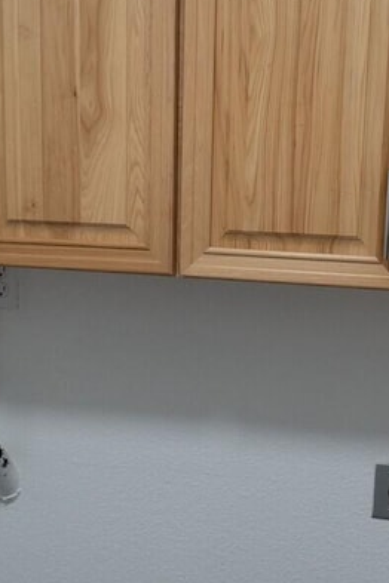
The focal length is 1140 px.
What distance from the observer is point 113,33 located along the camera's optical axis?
1.91 meters

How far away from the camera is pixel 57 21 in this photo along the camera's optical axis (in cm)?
193

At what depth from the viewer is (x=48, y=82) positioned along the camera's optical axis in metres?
1.95

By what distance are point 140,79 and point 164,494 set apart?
86cm

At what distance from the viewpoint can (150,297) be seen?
228 centimetres

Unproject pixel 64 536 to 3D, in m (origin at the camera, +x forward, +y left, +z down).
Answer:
(2.39, 0.28, 0.52)

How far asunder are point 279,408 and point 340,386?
13 cm

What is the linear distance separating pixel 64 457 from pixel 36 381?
0.17 m

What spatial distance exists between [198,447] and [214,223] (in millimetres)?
581

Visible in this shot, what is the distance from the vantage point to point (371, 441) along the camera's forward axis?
2177 mm

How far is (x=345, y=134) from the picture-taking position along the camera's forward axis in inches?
71.4

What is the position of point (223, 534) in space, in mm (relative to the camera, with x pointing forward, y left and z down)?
(2289, -59, 494)

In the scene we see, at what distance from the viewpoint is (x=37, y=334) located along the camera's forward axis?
2363mm

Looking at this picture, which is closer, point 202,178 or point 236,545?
point 202,178

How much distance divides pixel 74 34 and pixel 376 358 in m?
0.79

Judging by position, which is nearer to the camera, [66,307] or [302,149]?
[302,149]

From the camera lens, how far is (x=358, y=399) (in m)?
2.18

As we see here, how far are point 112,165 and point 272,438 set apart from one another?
25.6 inches

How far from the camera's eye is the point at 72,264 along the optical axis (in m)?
1.97

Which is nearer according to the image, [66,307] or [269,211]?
[269,211]

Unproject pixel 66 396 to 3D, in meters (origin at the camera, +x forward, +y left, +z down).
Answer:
(2.36, 0.26, 0.22)
